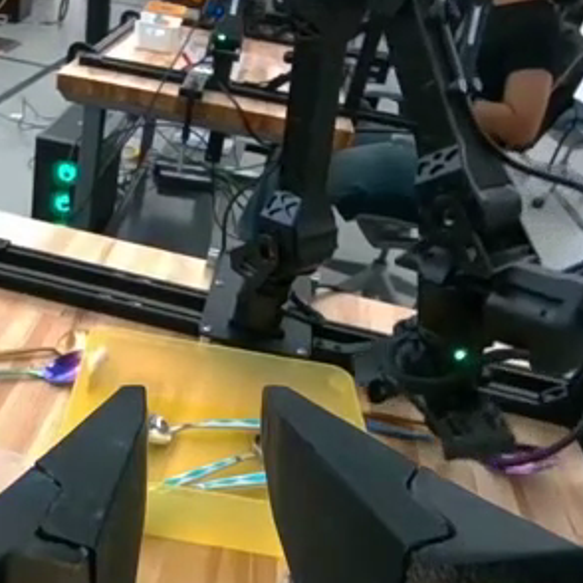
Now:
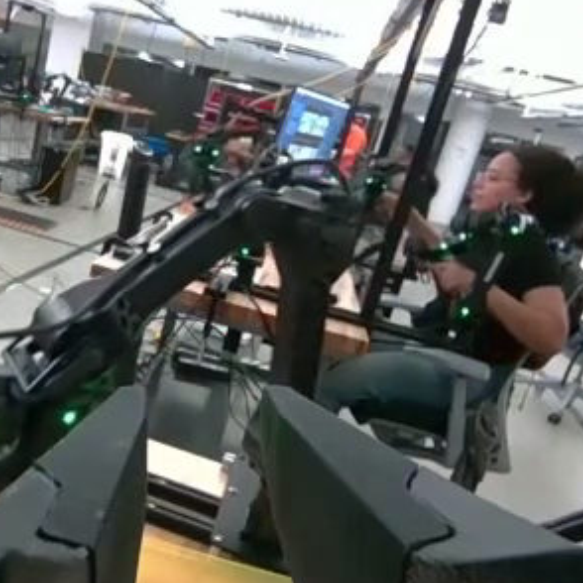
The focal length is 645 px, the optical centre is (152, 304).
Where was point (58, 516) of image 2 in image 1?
on the gripper
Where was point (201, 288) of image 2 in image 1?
[175, 89]
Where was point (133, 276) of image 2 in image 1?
moved
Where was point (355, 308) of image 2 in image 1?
[340, 99]
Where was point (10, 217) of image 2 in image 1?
out of view
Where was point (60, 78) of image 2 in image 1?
out of view
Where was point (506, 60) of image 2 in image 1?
out of view
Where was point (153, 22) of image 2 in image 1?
out of view
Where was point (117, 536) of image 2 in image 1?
on the gripper
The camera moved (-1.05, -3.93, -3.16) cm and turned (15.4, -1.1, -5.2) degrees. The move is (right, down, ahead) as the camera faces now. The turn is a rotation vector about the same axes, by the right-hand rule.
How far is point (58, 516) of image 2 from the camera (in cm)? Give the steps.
In image 1: it moves with the camera, so can't triangulate
Estimated depth ≈ 6.3 cm
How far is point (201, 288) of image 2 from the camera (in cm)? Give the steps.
In image 1: (175, 89)
Lens distortion: small
With the camera's turn undone = (175, 89) rotated by (-15.4, 1.1, 5.2) degrees = (197, 273)
Parallax in y = 273 - 288 = -15 px
Pixels from centre = 273 - 304 = -31 px
Depth = (focal length · move down - pixels from centre · move ahead) / parallax = (645 · (-3.93) - (-31) · (-3.16)) / (-15) = (-2534.85 - 97.96) / (-15) = -2632.81 / (-15) = 175.5 cm
